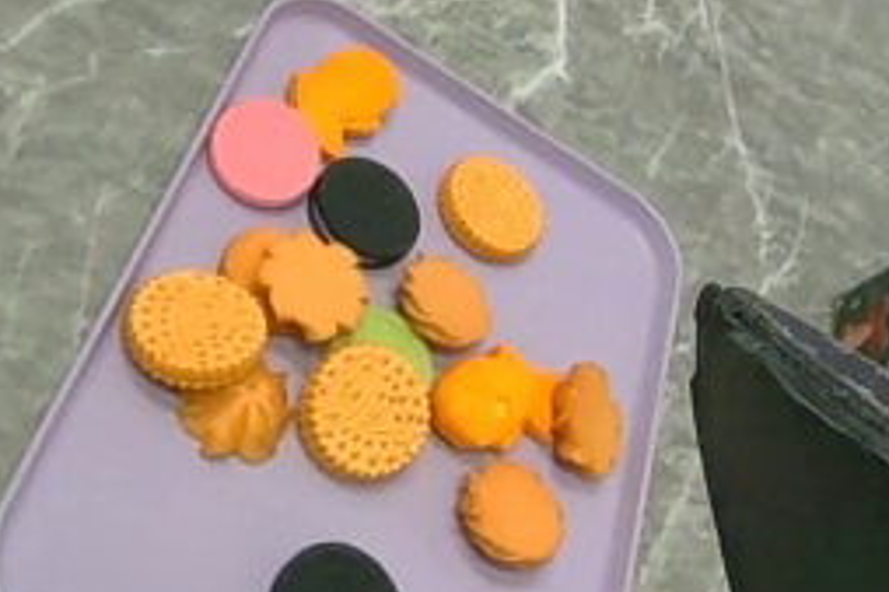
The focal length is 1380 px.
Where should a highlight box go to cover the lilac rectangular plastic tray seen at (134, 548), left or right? Left
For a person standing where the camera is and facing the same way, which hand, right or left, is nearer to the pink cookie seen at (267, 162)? Left
